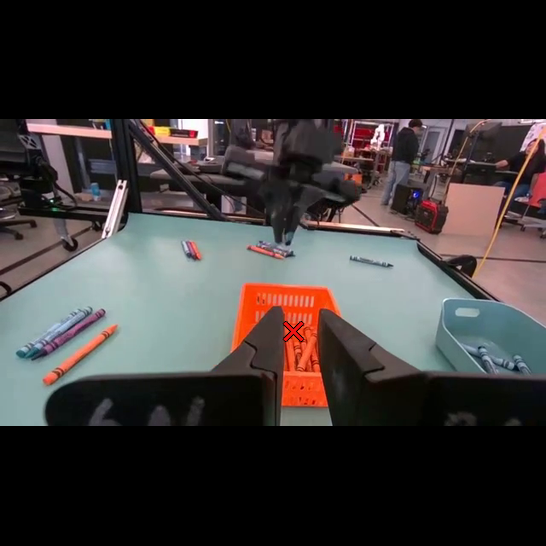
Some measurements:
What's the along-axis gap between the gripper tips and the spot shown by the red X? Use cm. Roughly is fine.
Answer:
21 centimeters
